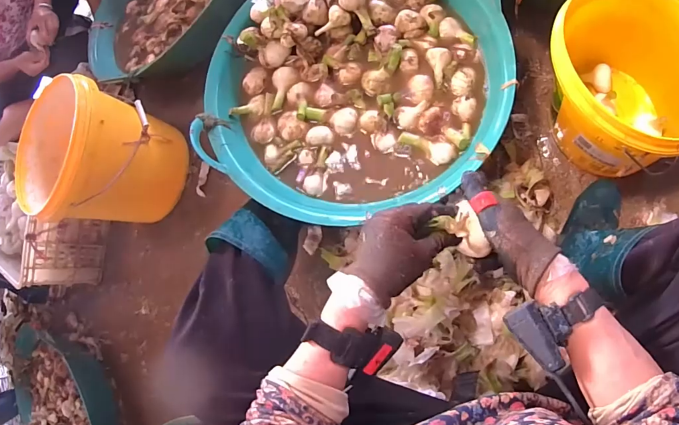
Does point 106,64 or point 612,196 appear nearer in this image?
point 612,196

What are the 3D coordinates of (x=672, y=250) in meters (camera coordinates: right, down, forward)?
(0.333, 0.033, 0.311)

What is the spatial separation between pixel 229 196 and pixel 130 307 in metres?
0.428

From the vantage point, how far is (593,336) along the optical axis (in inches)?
11.84

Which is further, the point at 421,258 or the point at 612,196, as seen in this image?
the point at 612,196

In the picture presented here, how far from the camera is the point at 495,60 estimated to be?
0.570 meters

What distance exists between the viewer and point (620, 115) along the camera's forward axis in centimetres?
61.3

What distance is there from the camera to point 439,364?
0.599 metres

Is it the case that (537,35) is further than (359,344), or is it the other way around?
(537,35)

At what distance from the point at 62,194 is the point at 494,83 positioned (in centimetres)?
76.4

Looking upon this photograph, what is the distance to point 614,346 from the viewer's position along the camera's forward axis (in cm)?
28.4

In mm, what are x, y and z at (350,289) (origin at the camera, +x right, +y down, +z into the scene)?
(10, 71, 375)

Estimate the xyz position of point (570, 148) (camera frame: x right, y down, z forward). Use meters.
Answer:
(0.390, -0.115, 0.612)

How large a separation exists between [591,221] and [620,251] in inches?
7.63

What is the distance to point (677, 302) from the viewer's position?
28.0 cm

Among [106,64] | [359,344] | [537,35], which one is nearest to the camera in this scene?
[359,344]

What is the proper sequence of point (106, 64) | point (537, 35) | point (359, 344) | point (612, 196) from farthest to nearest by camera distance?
point (106, 64), point (537, 35), point (612, 196), point (359, 344)

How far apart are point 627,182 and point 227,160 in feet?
2.333

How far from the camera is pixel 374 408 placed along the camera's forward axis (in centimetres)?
40.4

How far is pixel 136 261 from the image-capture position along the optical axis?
981 mm

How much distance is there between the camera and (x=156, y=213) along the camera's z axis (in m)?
0.912

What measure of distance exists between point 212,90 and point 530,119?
59.4 centimetres

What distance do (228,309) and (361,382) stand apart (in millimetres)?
193
